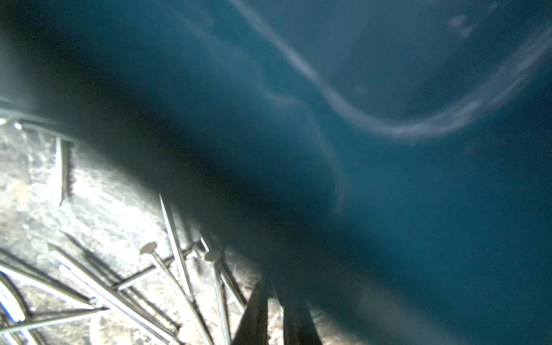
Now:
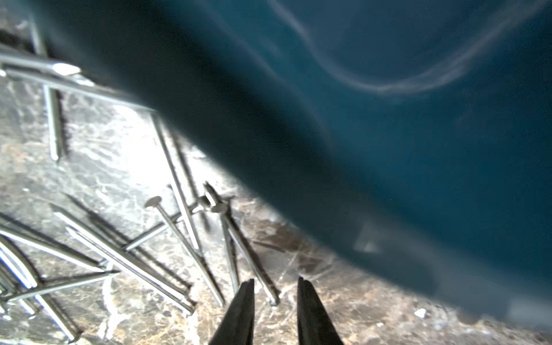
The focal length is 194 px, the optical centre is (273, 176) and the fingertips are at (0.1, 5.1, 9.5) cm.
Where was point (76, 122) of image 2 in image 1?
[82, 168]
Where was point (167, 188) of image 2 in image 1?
[162, 232]
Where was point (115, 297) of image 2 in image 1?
[102, 333]
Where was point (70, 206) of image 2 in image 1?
[67, 244]
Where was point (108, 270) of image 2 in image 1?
[97, 307]
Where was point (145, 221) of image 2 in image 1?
[140, 262]
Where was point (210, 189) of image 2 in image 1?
[205, 235]
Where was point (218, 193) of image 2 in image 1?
[213, 239]
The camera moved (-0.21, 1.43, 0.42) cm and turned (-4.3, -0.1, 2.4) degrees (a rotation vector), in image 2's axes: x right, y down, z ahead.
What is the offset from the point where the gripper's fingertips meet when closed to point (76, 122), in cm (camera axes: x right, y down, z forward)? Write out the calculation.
Match in image 1: (82, 168)
Lens distortion: small
With the camera's turn undone = (82, 168) rotated by (4.3, 0.1, -2.4) degrees = (81, 161)
Parallax in y = 161 - 122 = 39 px
Pixels from centre = 161 - 176 = -15 px
Depth = (focal length * move down - pixels from centre * move ahead) / parallax = (194 * 1.43 - (-15) * 0.42) / 39 = (277.42 - (-6.3)) / 39 = 283.72 / 39 = 7.3 cm
Right of the camera = (x - centre x) * depth / focal length = (76 - 273) * 7.3 / 194 = -7.4 cm
Down from the camera = (y - centre y) * depth / focal length = (122 - 176) * 7.3 / 194 = -2.0 cm
From the fingertips = (right, down, depth) - fingertips = (-7.4, -2.0, 7.3) - (0.1, 5.1, 9.5) = (-7.5, -7.1, -2.2) cm
Between the fingers? no
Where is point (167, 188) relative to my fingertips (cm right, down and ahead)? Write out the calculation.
Match in image 1: (162, 232)
Lens distortion: small, but non-square pixels can throw off triangulation
Estimated depth ≈ 8.7 cm
Right of the camera = (x - centre x) * depth / focal length = (167 - 273) * 8.7 / 194 = -4.8 cm
Down from the camera = (y - centre y) * depth / focal length = (188 - 176) * 8.7 / 194 = 0.5 cm
From the fingertips = (right, down, depth) - fingertips = (-4.8, 0.5, 8.7) - (0.1, 5.1, 9.5) = (-4.9, -4.6, -0.8) cm
Between the fingers? no
